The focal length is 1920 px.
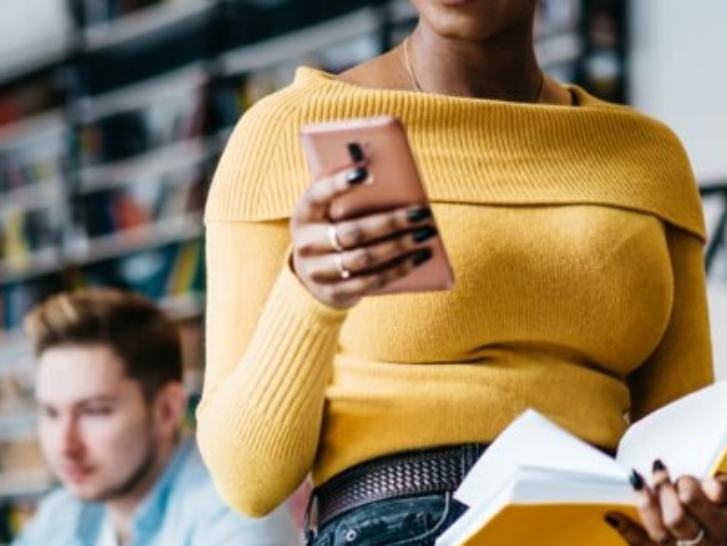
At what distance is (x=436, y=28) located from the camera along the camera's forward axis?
1.32m

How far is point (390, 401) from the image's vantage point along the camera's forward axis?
4.02 ft

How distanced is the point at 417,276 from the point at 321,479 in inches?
7.6

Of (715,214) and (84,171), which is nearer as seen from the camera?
(715,214)

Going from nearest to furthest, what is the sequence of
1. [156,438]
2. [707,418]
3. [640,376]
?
[707,418] → [640,376] → [156,438]

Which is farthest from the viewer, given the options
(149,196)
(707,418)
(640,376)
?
(149,196)

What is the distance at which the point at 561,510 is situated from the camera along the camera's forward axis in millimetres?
1093

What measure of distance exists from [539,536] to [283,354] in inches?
7.8

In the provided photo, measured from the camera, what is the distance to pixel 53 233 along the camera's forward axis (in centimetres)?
720

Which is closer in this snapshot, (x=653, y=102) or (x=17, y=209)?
(x=653, y=102)

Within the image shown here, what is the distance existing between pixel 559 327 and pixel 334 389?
0.51 ft

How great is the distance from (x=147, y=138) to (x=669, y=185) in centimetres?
553

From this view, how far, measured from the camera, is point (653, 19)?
5.19 m

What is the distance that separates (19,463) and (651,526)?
627 centimetres

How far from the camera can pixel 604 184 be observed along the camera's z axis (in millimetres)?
1331

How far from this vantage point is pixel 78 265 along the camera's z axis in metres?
6.99

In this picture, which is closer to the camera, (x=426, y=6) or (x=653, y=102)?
(x=426, y=6)

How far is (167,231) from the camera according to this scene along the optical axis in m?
6.58

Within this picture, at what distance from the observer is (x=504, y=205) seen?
50.4 inches

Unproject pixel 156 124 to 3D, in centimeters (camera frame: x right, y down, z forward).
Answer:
(-74, -53, 680)

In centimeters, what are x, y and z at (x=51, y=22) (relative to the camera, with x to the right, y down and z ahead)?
(-117, -94, 715)

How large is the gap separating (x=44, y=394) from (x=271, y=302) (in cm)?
191

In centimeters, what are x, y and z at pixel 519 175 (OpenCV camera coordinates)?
(11, -7, 130)
